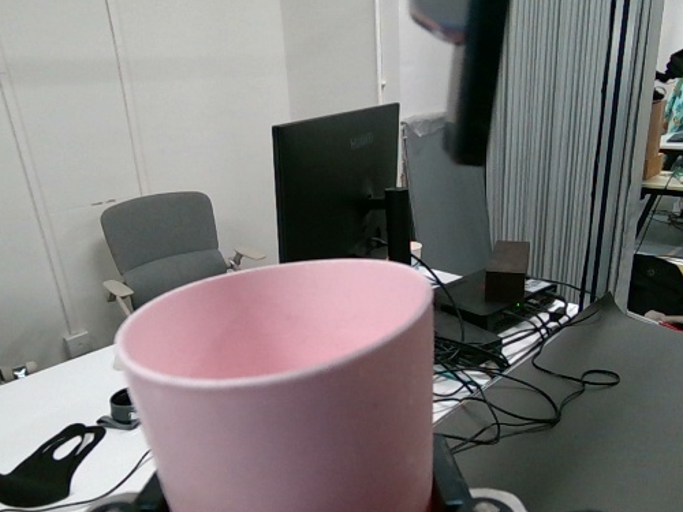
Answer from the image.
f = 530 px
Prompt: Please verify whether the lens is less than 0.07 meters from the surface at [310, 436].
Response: No.

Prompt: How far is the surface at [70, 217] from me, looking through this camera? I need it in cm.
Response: 207.6 centimeters.

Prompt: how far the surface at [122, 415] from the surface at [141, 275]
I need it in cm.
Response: 127.9 centimeters.

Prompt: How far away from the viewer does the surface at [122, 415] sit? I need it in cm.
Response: 86.5 centimeters.

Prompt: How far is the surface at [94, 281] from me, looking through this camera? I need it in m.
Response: 2.181 meters.

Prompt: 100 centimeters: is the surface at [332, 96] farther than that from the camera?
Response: Yes.

